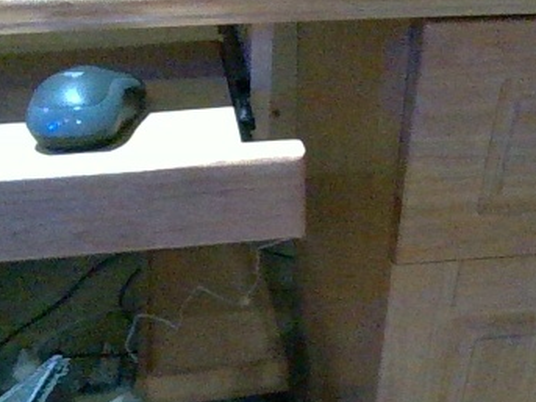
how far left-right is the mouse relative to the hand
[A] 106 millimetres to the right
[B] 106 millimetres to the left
B
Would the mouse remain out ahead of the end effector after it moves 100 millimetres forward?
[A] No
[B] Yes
B
